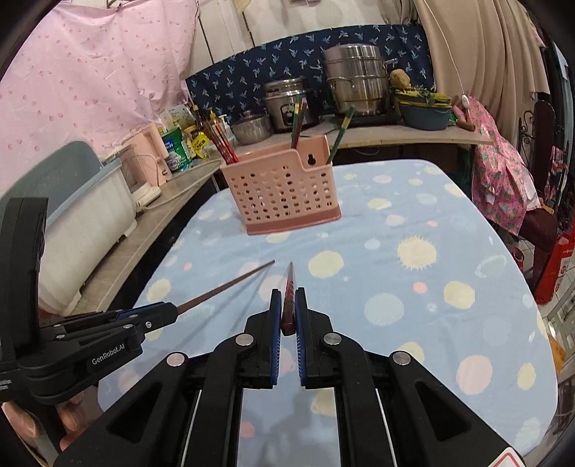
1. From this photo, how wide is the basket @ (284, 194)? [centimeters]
18.0 cm.
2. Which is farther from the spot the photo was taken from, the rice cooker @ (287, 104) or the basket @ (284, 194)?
The rice cooker.
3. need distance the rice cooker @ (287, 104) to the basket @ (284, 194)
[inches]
28.3 in.
